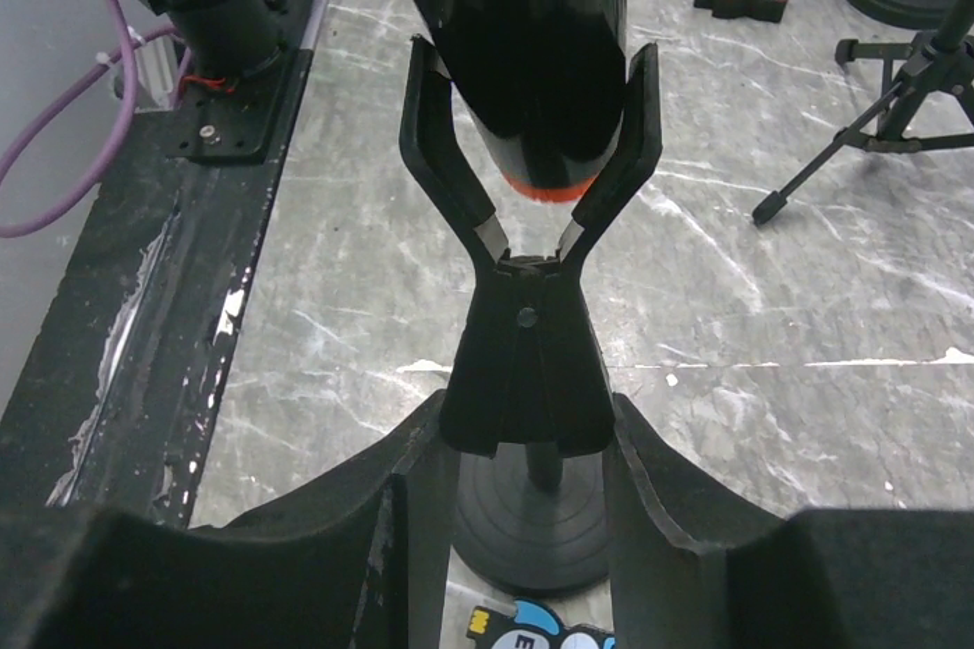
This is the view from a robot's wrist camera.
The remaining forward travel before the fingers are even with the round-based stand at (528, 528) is 4 cm.
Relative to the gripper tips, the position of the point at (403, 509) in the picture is lower.
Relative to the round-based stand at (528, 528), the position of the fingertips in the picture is higher.
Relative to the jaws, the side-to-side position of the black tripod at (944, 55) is 22 cm to the right.
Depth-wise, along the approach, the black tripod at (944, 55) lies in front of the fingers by 24 cm.
